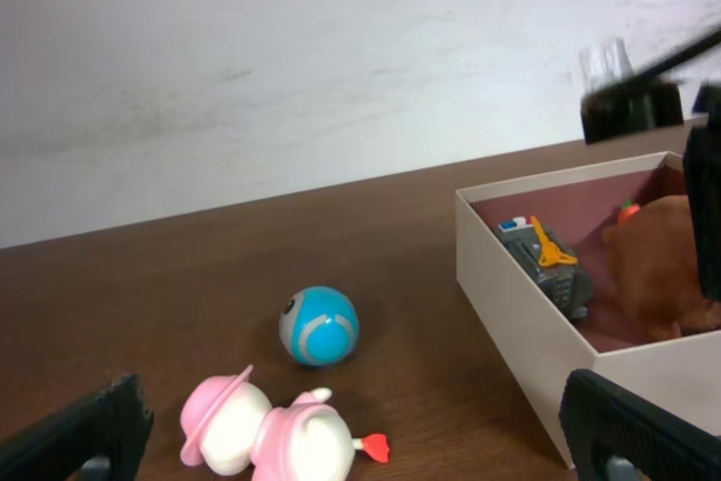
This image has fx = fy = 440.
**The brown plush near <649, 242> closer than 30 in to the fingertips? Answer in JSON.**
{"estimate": true}

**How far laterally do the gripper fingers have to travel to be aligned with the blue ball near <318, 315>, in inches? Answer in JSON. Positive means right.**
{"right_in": -1}

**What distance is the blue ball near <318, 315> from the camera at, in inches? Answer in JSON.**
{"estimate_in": 12}

